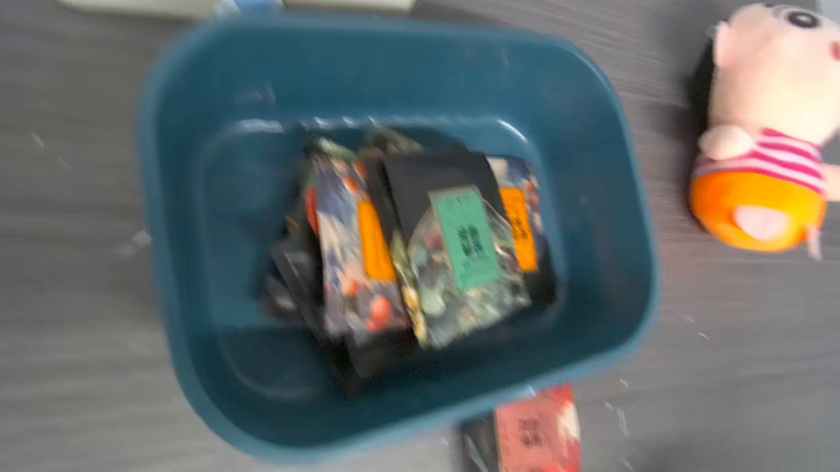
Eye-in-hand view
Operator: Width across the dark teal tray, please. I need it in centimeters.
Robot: 16.5 cm
